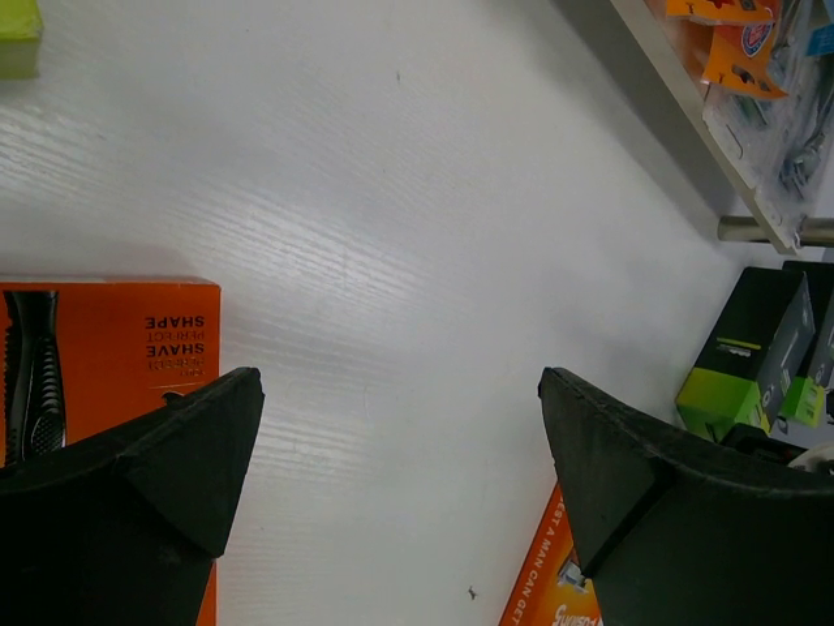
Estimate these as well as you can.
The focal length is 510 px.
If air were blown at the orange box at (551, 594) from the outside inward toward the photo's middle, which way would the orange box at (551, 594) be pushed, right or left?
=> Left
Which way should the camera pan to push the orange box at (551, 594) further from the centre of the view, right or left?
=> Left
